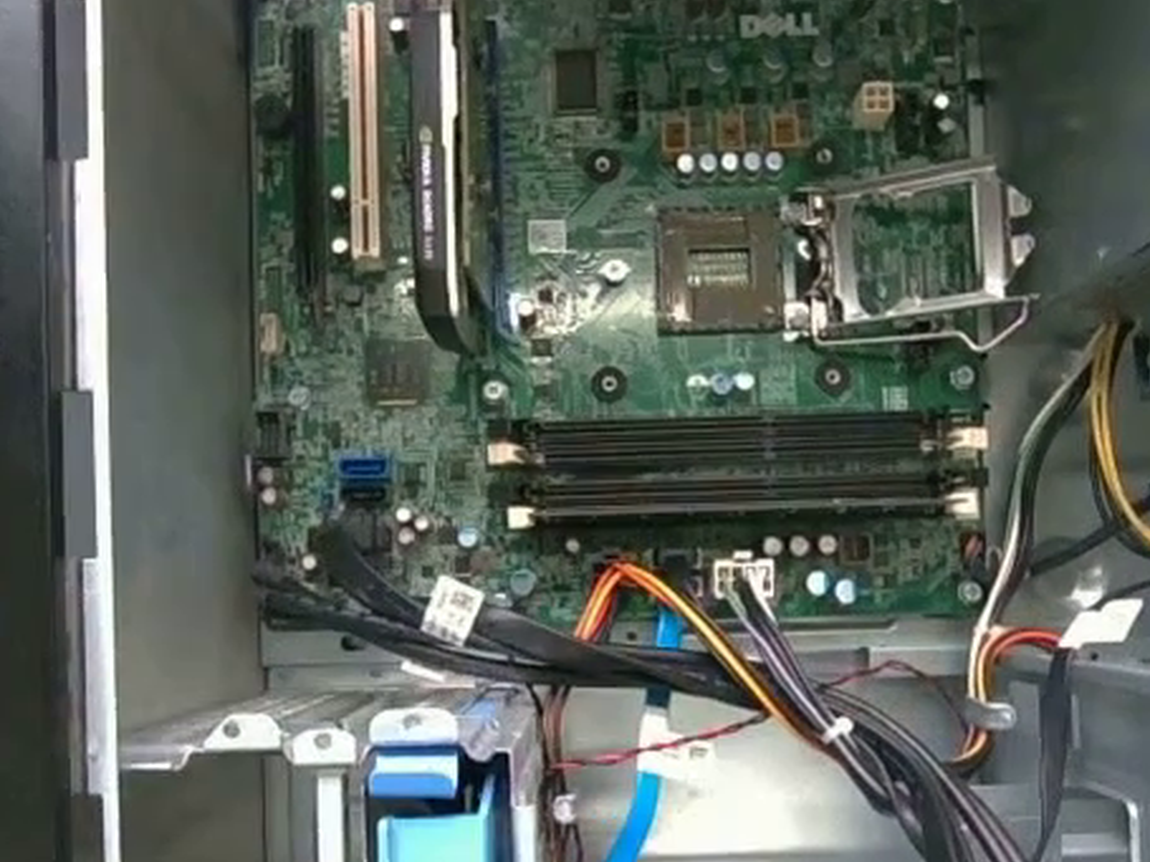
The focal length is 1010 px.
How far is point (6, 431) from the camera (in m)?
0.184
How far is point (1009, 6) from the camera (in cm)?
32.0
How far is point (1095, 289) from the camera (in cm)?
28.7
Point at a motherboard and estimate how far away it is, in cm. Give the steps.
Position in the image: (640, 251)
Edge pixels: (259, 286), (1004, 286)
Span in the image = 1004 - 259 = 745 px
Physical span ≈ 24.6 cm
Distance from the camera = focal length * physical span / span in the image = 1010 * 24.6 / 745 = 33.4 cm
